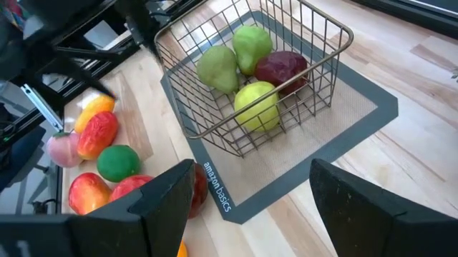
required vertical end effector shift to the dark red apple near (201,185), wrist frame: down by 12.4 cm
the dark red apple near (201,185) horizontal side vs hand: left
